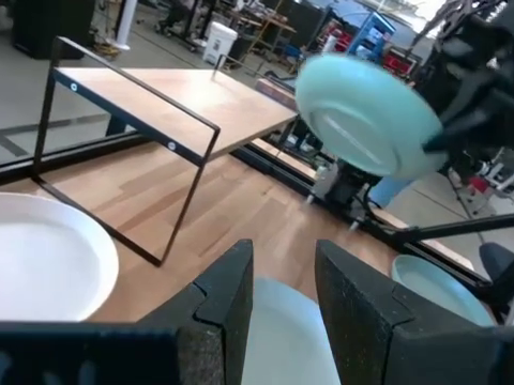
(1) Are your fingers closer to the white plate at (x=15, y=262) or the pale blue plate at (x=373, y=121)?
Solution: the pale blue plate
